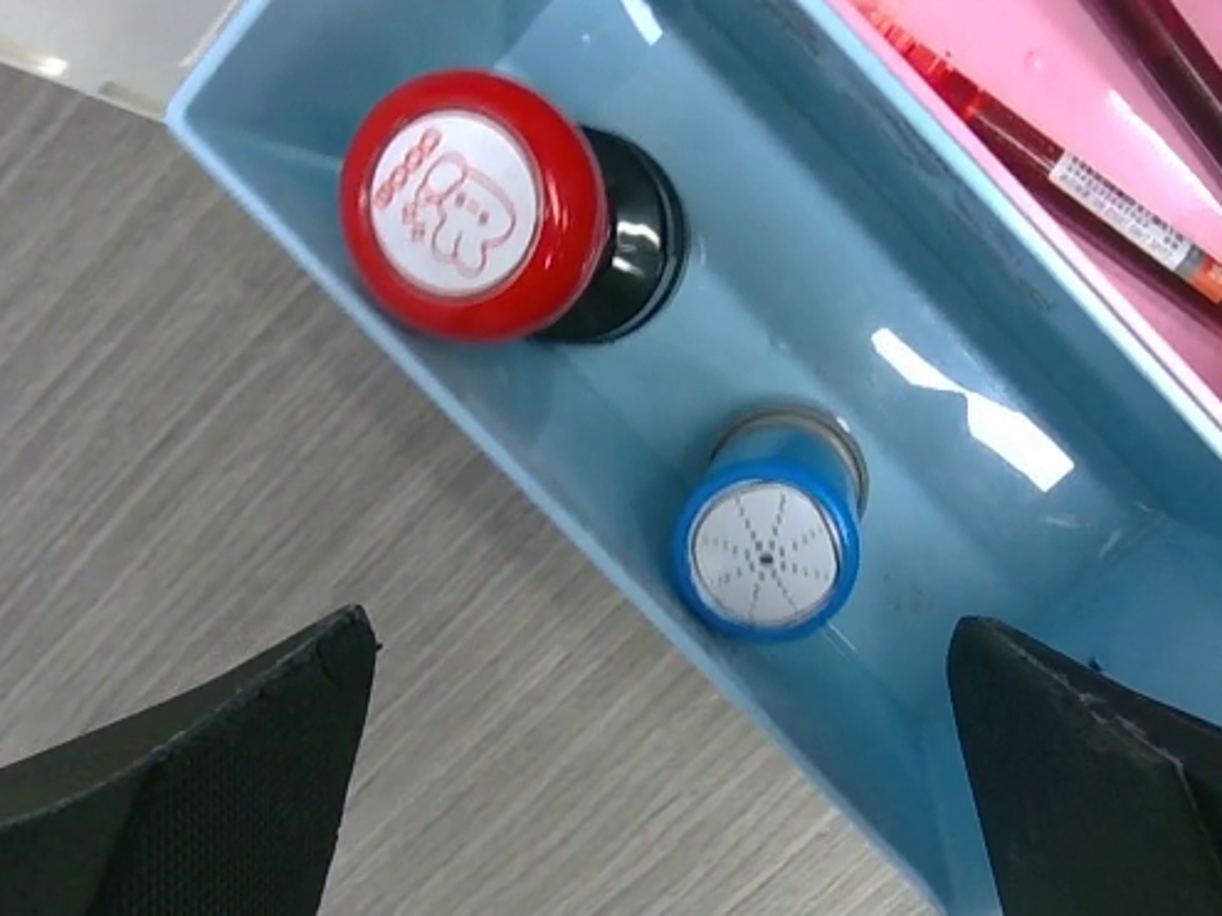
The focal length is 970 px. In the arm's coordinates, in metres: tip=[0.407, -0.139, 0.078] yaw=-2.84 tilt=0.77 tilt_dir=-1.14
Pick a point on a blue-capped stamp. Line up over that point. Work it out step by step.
Blue-capped stamp: pixel (761, 556)
Going straight down, the gripper lands at: (671, 635)
Error right in the image ≈ 0.013 m
Error up in the image ≈ 0.013 m
Image right, in the arm's axes = (cos(yaw), sin(yaw)) = (cos(-2.84), sin(-2.84)) = (-0.955, -0.297)
Image up, in the arm's axes = (-sin(yaw), cos(yaw)) = (0.297, -0.955)
Move = error right * image right + error up * image up = 0.013 * (-0.955, -0.297) + 0.013 * (0.297, -0.955) = (-0.009, -0.016) m
Goal = tip + move = (0.407, -0.139) + (-0.009, -0.016) = (0.398, -0.155) m
Length of the move = sqrt((-0.009)^2 + (-0.016)^2) = 0.018 m
Lined up before moving (within 0.02 m)? 0.018 < 0.02, so yes
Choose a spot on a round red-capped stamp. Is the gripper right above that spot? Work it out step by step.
Round red-capped stamp: pixel (475, 203)
Going straight down, the gripper lands at: (671, 635)
Error right in the image ≈ -0.024 m
Error up in the image ≈ 0.062 m
Image right, in the arm's axes = (cos(yaw), sin(yaw)) = (cos(-2.84), sin(-2.84)) = (-0.955, -0.297)
Image up, in the arm's axes = (-sin(yaw), cos(yaw)) = (0.297, -0.955)
Move = error right * image right + error up * image up = -0.024 * (-0.955, -0.297) + 0.062 * (0.297, -0.955) = (0.041, -0.052) m
Goal = tip + move = (0.407, -0.139) + (0.041, -0.052) = (0.448, -0.191) m
Length of the move = sqrt(0.041^2 + (-0.052)^2) = 0.066 m
Lined up (within 0.02 m)? 0.066 >= 0.02, so no
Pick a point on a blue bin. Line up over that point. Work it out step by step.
Blue bin: pixel (1062, 549)
Going straight down, the gripper lands at: (671, 635)
Error right in the image ≈ 0.072 m
Error up in the image ≈ 0.006 m
Image right, in the arm's axes = (cos(yaw), sin(yaw)) = (cos(-2.84), sin(-2.84)) = (-0.955, -0.297)
Image up, in the arm's axes = (-sin(yaw), cos(yaw)) = (0.297, -0.955)
Move = error right * image right + error up * image up = 0.072 * (-0.955, -0.297) + 0.006 * (0.297, -0.955) = (-0.067, -0.027) m
Goal = tip + move = (0.407, -0.139) + (-0.067, -0.027) = (0.340, -0.166) m
Length of the move = sqrt((-0.067)^2 + (-0.027)^2) = 0.072 m
Lined up before moving (within 0.02 m)? 0.072 >= 0.02, so no
